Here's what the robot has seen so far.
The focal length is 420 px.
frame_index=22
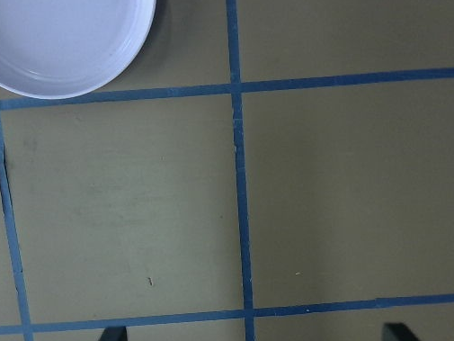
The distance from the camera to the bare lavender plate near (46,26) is 397 mm.
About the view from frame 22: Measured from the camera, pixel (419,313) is 454 mm away.
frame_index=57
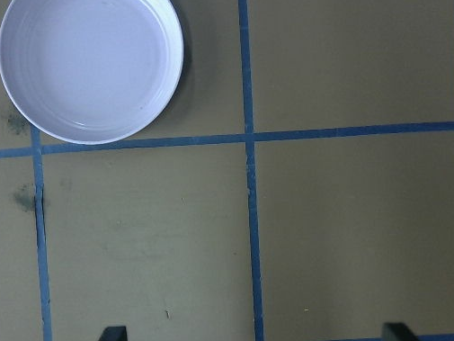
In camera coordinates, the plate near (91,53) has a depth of 465 mm.
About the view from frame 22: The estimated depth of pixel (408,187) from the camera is 433 mm.
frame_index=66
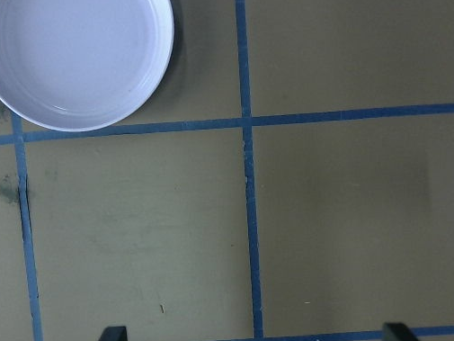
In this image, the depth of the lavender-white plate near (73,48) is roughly 428 mm.
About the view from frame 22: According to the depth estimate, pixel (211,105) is 416 mm from the camera.
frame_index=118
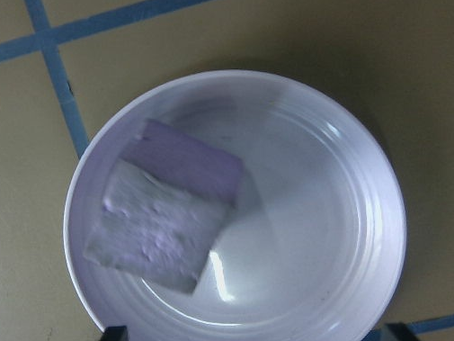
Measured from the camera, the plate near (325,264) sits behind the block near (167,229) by 60 mm.
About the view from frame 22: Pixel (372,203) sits 435 mm from the camera.
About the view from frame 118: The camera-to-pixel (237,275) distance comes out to 271 mm.
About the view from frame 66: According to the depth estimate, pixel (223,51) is 432 mm from the camera.
